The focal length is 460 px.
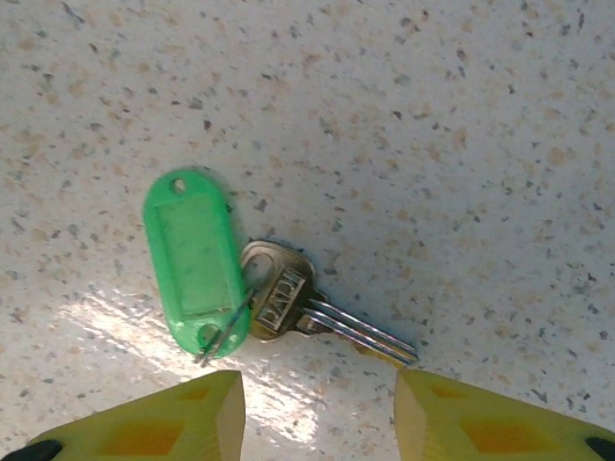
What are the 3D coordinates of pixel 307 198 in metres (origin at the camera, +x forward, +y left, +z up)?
(0.114, 0.000, 0.008)

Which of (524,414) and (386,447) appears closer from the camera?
(524,414)

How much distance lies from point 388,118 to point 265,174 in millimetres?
33

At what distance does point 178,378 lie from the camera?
12.4 cm

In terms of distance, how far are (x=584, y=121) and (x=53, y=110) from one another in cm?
13.2

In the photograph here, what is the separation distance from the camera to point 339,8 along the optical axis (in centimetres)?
10.7

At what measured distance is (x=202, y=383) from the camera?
0.277 ft

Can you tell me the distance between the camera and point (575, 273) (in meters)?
0.114

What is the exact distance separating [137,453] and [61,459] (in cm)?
1.4

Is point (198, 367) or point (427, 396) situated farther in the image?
point (198, 367)

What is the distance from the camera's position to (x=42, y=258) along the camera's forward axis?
0.121m

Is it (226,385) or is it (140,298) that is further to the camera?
(140,298)

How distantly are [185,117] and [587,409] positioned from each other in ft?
0.426

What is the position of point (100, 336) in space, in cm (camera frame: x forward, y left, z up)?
(12.3, 5.6, -2.9)

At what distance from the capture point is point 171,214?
11.5 cm

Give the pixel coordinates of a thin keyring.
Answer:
[232, 315]

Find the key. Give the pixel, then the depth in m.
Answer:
(287,301), 0.117 m

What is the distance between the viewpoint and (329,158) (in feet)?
0.370

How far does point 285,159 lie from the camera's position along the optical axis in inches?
4.46
